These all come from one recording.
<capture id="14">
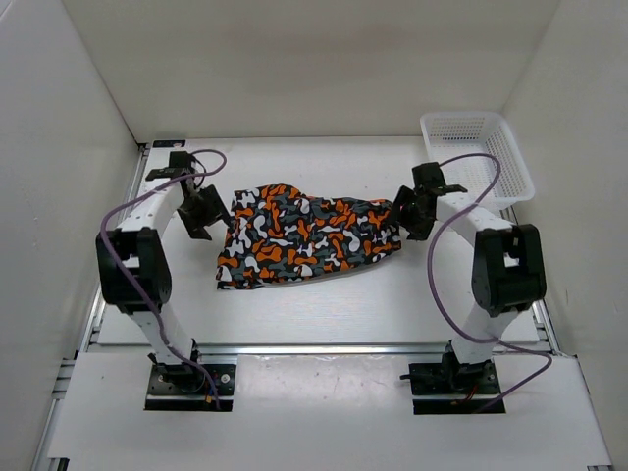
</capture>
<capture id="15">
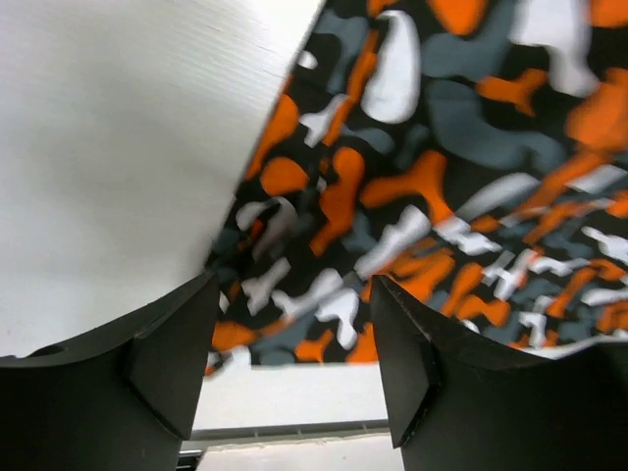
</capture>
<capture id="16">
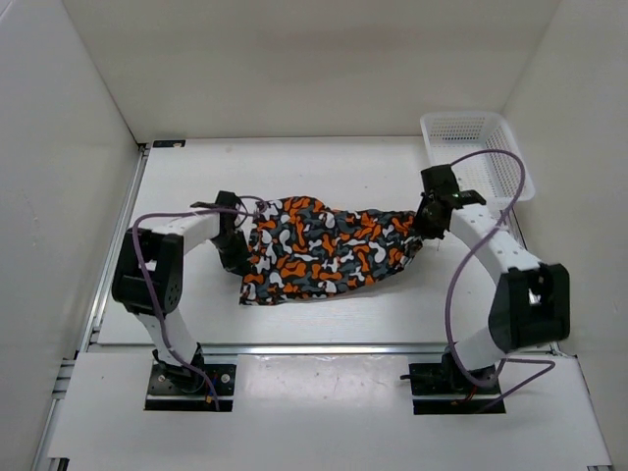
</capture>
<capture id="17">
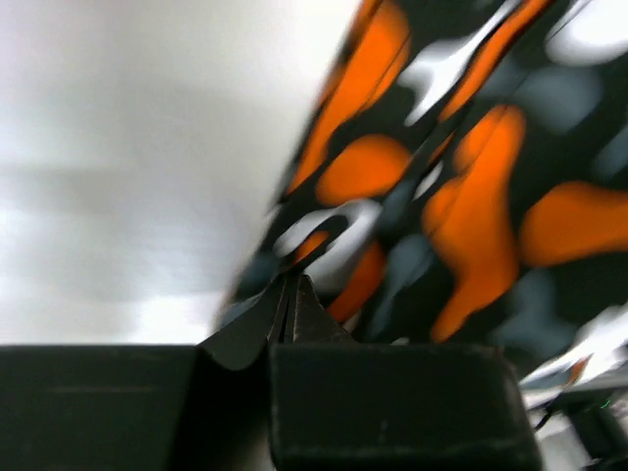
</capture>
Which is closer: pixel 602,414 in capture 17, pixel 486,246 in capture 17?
The closer one is pixel 486,246 in capture 17.
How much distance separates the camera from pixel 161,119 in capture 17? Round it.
Pixel 161,119 in capture 17 sits about 9 centimeters away.
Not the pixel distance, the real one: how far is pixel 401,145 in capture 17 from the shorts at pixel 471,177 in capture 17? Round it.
About 3 centimeters.
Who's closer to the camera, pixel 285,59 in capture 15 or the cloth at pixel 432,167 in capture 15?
I'd say pixel 285,59 in capture 15.
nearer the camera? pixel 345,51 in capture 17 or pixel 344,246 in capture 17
Pixel 345,51 in capture 17 is nearer.
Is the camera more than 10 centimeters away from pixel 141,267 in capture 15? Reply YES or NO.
YES.
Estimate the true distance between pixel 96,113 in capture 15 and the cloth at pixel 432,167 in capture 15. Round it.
18 centimeters or so.
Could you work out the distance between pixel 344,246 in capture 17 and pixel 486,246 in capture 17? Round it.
Roughly 5 centimeters in a straight line.
